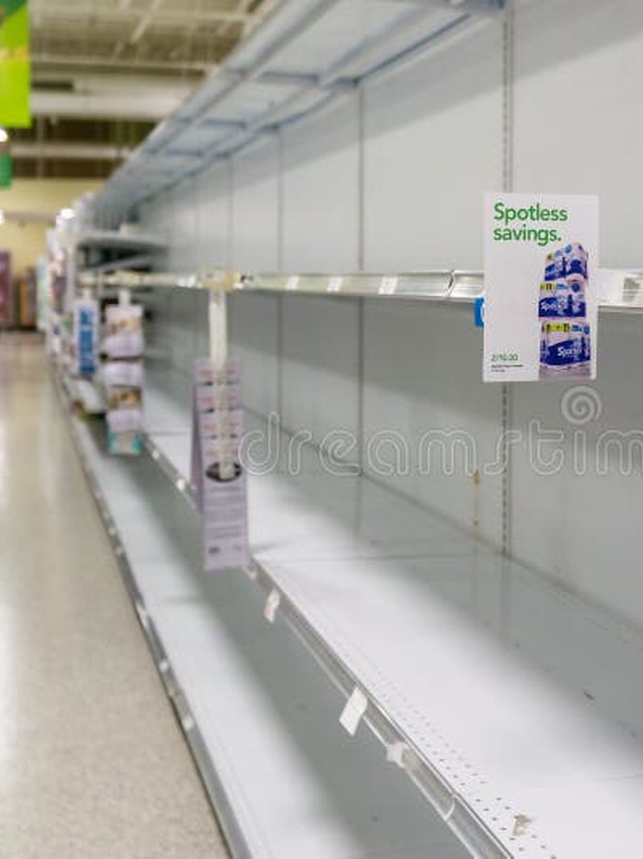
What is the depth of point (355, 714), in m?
2.125
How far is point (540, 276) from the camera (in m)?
1.754
